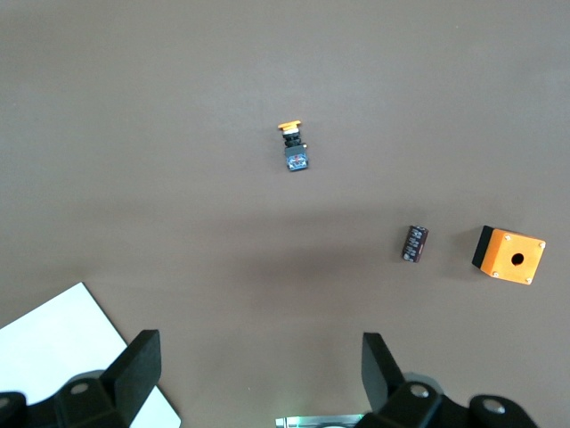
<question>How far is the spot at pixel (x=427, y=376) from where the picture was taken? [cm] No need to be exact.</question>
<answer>Approx. 68 cm</answer>
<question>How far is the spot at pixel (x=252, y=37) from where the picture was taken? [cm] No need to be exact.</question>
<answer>Approx. 56 cm</answer>
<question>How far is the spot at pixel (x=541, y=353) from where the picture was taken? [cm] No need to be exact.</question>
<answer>Approx. 66 cm</answer>
